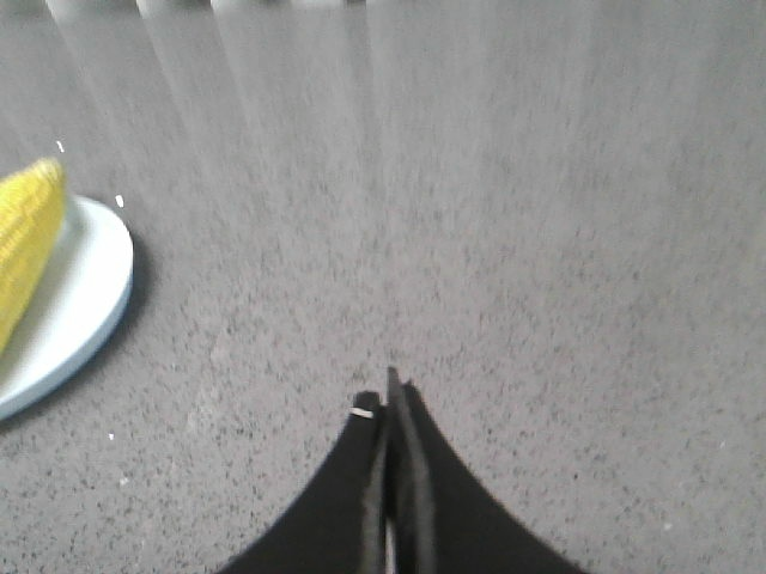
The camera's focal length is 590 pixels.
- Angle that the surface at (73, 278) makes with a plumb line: 81°
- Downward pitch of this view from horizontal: 46°
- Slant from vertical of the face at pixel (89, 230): 48°
